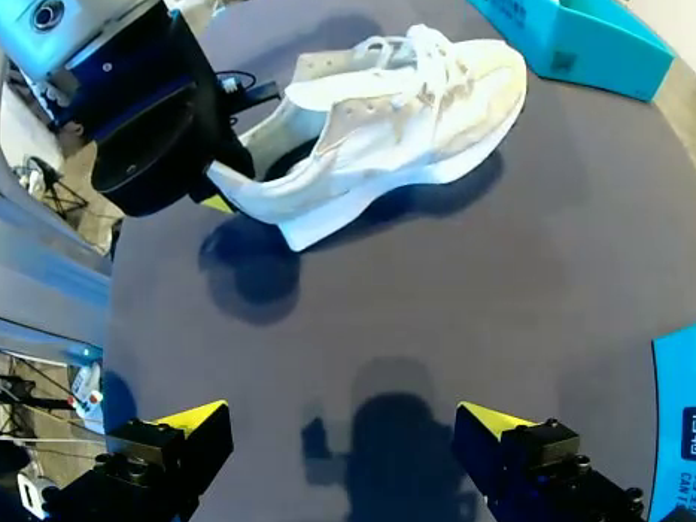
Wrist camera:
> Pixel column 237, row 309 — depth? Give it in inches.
11.4
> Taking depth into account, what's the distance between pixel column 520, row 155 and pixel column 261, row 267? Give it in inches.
12.4
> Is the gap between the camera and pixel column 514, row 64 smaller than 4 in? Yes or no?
no
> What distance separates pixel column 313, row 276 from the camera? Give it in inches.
11.4
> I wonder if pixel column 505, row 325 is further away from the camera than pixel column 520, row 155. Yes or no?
no
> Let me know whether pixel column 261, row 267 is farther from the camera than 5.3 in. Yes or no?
yes
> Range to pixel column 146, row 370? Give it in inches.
11.0
